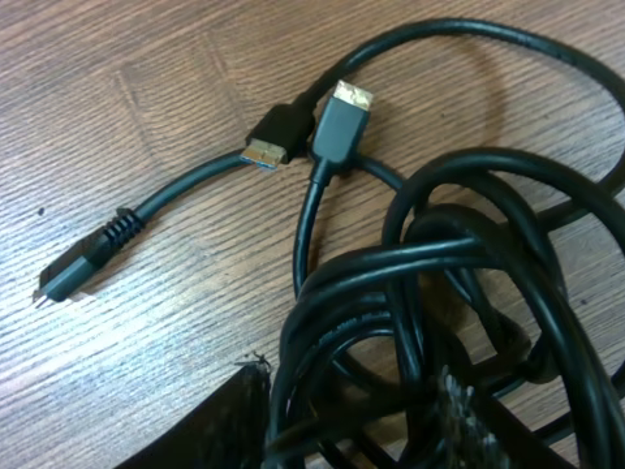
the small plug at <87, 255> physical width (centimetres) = 1.2
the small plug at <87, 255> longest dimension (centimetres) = 4.9
